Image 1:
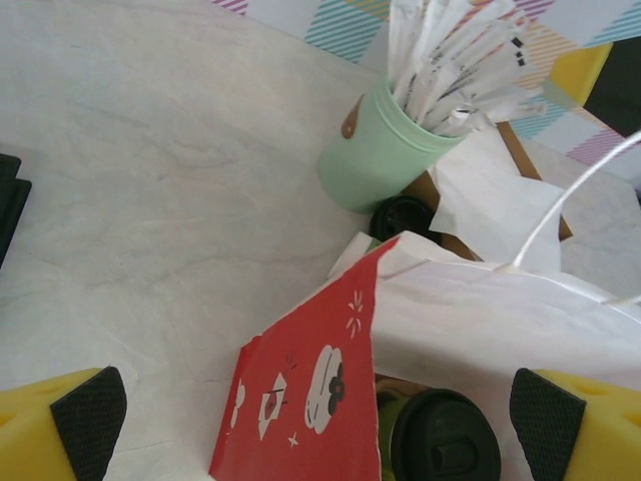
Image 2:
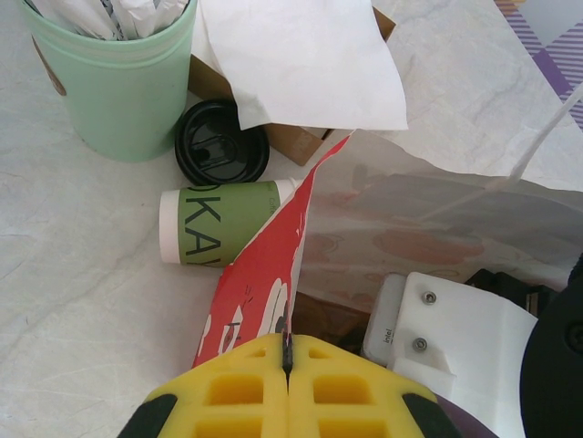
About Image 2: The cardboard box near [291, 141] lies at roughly 0.37 metres from the camera.
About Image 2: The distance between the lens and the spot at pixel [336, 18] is 0.41 metres.
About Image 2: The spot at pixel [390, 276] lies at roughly 0.15 metres from the camera.
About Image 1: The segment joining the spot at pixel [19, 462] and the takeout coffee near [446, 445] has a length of 0.28 metres.
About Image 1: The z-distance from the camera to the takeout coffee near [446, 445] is 0.28 metres.
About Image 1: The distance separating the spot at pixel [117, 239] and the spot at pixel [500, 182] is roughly 0.49 metres.
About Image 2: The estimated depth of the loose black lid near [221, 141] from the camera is 0.35 metres.
